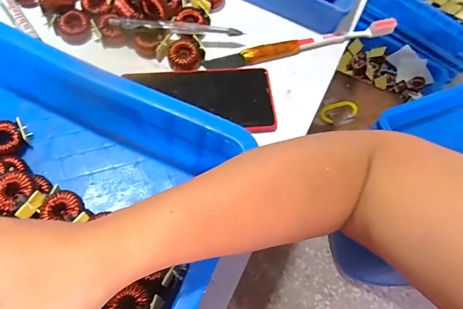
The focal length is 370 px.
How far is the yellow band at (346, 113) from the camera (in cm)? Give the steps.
Edge pixels: (319, 117), (358, 108)
True size ≈ 9.2 cm
Size in the image = √((358 - 319)² + (117 - 108)²) = 40 px
Distance = focal length · true size / size in the image = 370 · 9.2 / 40 = 85.1 cm
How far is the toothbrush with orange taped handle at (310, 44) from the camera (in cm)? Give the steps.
Edge pixels: (201, 68), (397, 24)
True size ≈ 23.7 cm
Size in the image = √((397 - 201)² + (68 - 24)²) = 201 px
Distance = focal length · true size / size in the image = 370 · 23.7 / 201 = 43.6 cm
